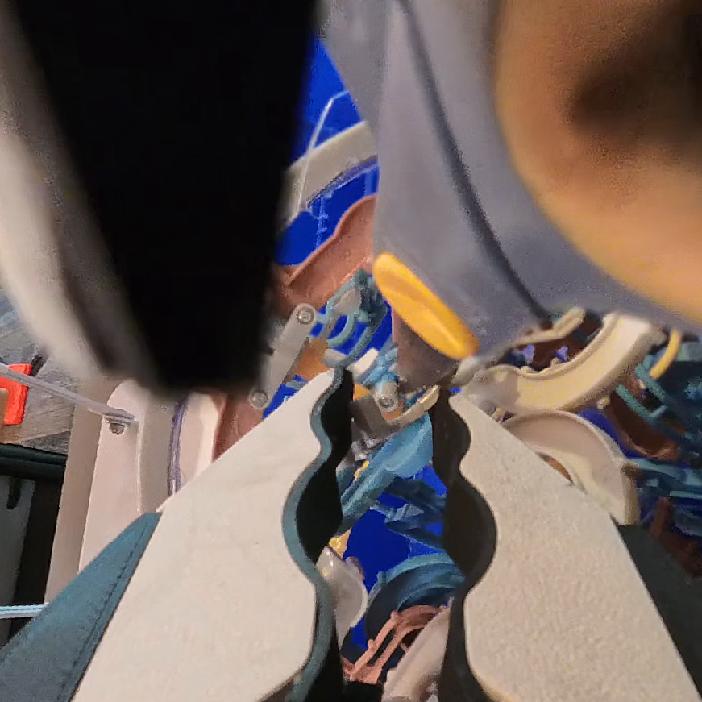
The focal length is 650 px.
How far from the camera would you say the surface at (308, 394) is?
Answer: 12.5 centimetres
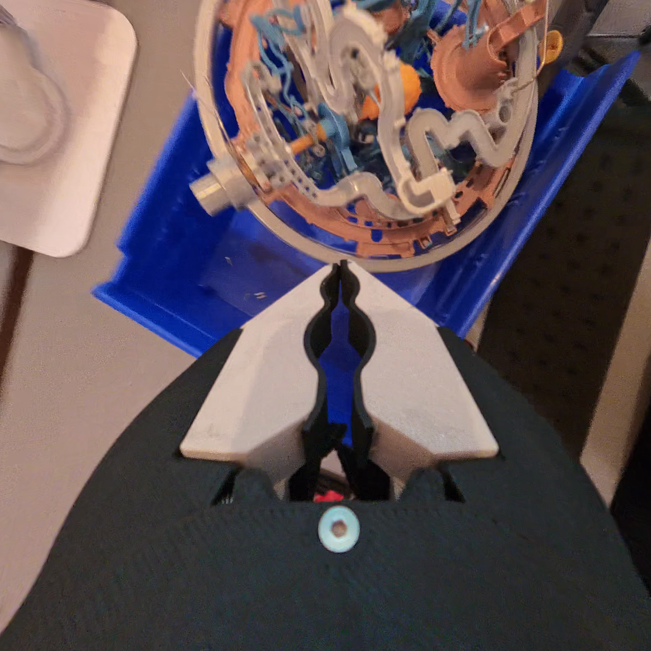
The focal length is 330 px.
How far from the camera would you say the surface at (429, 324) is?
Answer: 9.5 centimetres
